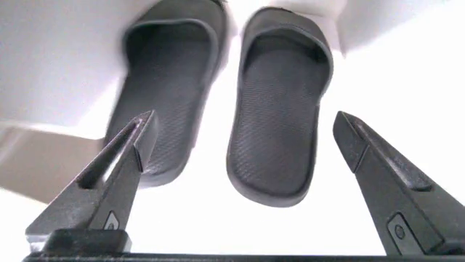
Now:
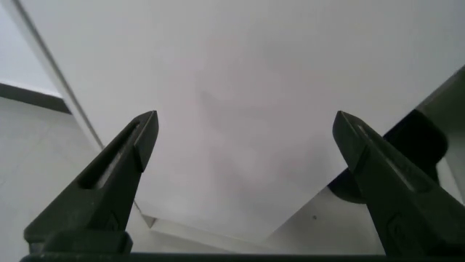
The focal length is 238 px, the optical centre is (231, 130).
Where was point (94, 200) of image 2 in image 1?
on the gripper
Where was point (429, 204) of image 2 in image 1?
on the gripper
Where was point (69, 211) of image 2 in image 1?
on the gripper
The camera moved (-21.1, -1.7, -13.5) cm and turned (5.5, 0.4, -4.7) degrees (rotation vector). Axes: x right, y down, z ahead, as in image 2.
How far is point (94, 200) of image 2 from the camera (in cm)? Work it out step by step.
Match in image 1: it moves with the camera, so can't triangulate
Depth by eye ≈ 6.9 cm
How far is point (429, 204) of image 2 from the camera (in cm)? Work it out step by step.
Match in image 1: it moves with the camera, so can't triangulate
Depth by eye ≈ 6.9 cm
